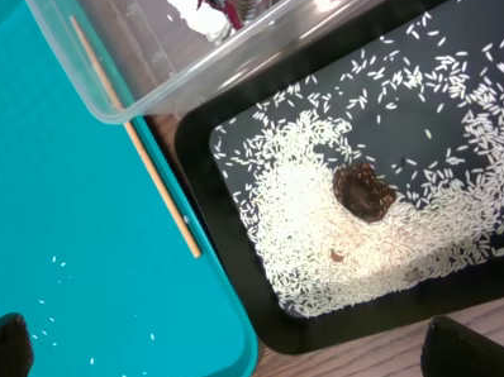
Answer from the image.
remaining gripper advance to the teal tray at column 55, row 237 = 10.6 inches
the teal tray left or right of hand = left
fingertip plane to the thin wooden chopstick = 7.7 inches
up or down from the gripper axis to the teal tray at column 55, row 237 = down
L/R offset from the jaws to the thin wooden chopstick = left by 3.0 inches
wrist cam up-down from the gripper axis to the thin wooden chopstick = up by 0.6 inches
